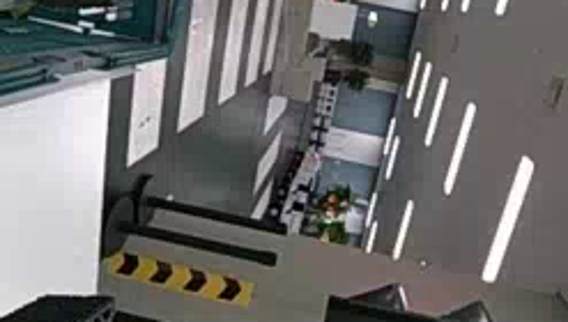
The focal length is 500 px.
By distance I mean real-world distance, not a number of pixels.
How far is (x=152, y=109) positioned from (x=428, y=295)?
6.396 ft

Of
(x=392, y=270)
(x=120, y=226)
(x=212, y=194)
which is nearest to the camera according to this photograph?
(x=120, y=226)

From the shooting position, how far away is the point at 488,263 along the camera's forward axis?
448.6cm

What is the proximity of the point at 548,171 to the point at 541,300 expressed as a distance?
111.5 cm

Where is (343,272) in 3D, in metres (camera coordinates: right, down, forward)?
(0.367, 0.680, 3.044)

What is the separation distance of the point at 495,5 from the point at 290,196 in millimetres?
5799

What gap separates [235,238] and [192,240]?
2.432 feet

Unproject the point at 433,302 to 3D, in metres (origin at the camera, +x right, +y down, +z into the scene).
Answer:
(0.869, 0.822, 2.872)

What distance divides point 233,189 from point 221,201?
17.16 inches

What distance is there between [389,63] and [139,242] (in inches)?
536.08

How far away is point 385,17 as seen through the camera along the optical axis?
15.199 m

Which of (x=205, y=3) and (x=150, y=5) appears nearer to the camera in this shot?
(x=150, y=5)

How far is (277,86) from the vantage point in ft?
22.396

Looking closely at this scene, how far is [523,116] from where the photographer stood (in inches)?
178.02

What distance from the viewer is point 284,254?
314.4 cm

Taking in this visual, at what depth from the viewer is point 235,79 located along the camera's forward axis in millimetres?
4718

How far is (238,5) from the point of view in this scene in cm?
417.7

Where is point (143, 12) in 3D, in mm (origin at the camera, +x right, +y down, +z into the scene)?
(-129, -137, 461)

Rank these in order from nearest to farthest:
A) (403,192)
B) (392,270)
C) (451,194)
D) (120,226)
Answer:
(120,226) < (392,270) < (451,194) < (403,192)

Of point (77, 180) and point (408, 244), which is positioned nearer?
point (77, 180)

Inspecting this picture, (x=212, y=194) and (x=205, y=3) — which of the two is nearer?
(x=205, y=3)

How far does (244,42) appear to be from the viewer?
472.4cm

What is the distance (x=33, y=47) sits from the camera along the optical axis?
0.352 meters
